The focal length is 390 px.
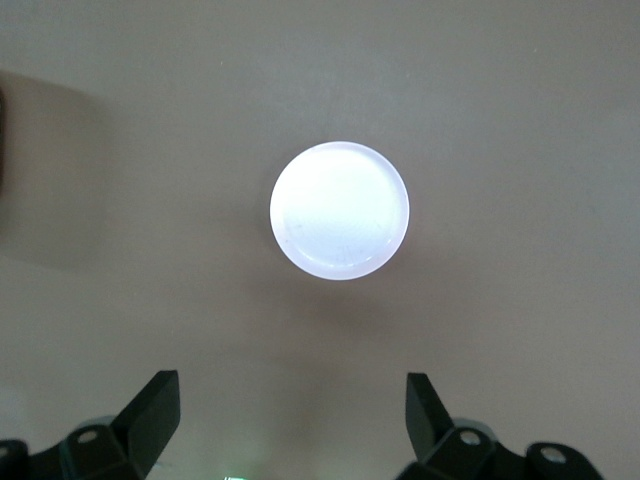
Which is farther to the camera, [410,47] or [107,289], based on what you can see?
[107,289]

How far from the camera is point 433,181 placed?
518 millimetres

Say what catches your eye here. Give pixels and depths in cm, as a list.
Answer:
- white plate (338,211): 52.8 cm

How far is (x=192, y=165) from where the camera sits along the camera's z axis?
0.530m

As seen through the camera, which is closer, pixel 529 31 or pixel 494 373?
pixel 529 31

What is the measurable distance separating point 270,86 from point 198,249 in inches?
9.68

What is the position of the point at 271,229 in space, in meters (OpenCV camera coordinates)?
(-0.071, -0.017, 0.544)

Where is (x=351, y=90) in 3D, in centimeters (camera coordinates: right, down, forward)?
(3.7, -19.5, 49.8)

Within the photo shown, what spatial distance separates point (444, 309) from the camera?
55.5 centimetres

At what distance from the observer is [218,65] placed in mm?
500

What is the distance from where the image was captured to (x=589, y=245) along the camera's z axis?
0.525 meters

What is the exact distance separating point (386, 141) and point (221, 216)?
0.248 m

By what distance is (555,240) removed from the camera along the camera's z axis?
526 millimetres

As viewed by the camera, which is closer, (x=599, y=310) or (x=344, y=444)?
(x=599, y=310)

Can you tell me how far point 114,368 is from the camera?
1.982ft

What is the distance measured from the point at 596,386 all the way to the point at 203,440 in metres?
0.612

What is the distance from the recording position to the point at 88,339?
1.954 ft

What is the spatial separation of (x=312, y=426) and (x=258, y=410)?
89 mm
